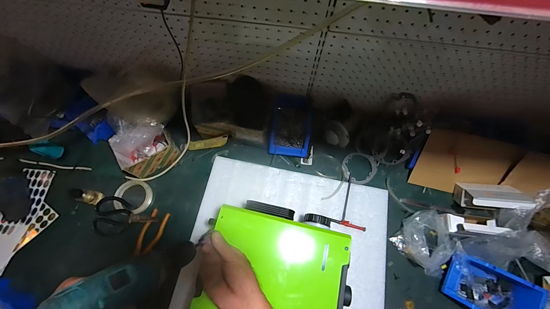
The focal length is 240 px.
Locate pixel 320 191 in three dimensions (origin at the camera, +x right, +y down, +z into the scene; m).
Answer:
(0.134, 0.110, 0.704)

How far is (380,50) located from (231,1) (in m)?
0.34

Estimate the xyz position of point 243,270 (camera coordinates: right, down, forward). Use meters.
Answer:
(-0.051, 0.191, 0.393)

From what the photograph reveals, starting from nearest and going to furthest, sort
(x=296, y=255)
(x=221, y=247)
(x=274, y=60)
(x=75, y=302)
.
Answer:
(x=75, y=302) → (x=221, y=247) → (x=296, y=255) → (x=274, y=60)

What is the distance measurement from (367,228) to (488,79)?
482 millimetres

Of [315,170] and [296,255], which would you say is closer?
[296,255]

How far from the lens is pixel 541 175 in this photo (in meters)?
0.78

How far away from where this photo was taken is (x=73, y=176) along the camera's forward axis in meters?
0.69

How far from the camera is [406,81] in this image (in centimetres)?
62.7

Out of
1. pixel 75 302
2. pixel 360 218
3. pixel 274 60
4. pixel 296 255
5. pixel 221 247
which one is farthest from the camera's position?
pixel 360 218

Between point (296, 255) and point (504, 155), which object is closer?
point (296, 255)

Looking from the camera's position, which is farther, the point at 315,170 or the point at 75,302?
the point at 315,170

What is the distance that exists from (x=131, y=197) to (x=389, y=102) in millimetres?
838

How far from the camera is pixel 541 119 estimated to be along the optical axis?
0.66 metres

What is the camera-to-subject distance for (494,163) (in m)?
0.68

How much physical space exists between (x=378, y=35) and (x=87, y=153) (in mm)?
847

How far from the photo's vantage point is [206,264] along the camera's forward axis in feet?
1.35

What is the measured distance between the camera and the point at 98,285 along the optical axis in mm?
269

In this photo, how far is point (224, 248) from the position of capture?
412 mm

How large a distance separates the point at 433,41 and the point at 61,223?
1.03 meters

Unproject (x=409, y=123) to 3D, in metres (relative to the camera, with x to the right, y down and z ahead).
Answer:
(0.399, -0.091, 0.708)

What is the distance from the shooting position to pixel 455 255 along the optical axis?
59.1 centimetres

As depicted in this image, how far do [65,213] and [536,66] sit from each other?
1.22 meters
